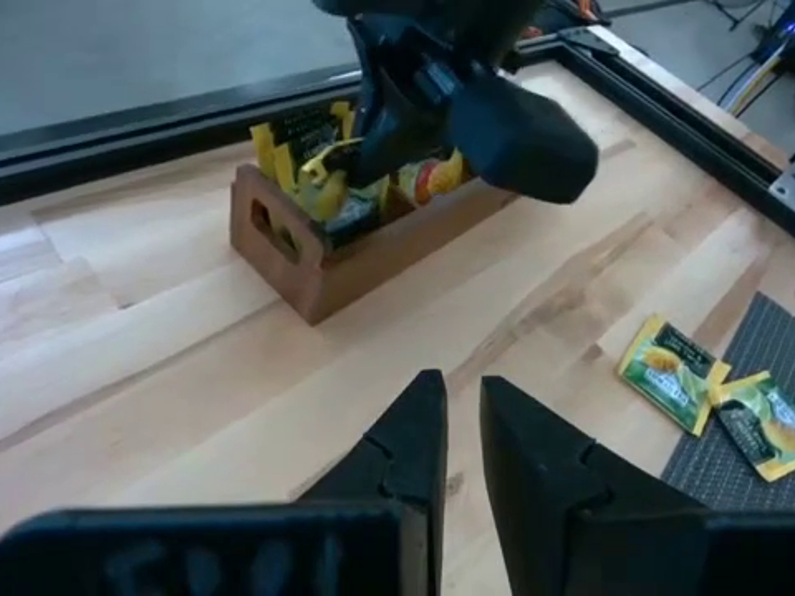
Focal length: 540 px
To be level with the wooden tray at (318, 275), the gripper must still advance 0.173 m.
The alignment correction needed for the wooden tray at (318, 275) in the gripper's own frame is 0.064 m left and 0.027 m down.
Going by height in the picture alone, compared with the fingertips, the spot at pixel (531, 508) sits lower.
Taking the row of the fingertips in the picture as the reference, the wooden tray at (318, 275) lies above it.
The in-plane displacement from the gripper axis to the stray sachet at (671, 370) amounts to 0.160 m right and 0.112 m down.
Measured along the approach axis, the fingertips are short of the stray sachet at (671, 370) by 0.231 m.
